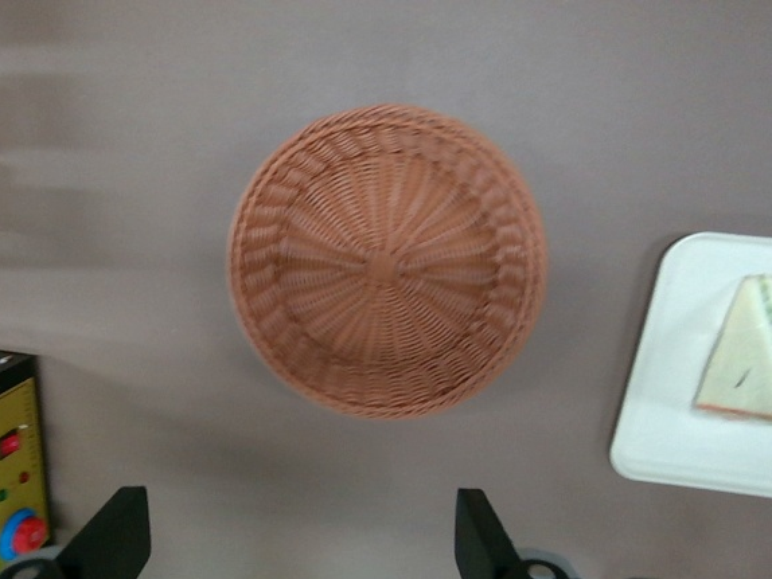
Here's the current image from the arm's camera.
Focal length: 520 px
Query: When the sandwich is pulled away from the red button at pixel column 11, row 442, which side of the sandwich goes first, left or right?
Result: right
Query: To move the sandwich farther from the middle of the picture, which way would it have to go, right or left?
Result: right
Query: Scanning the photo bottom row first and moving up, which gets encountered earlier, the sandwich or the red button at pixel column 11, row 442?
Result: the red button
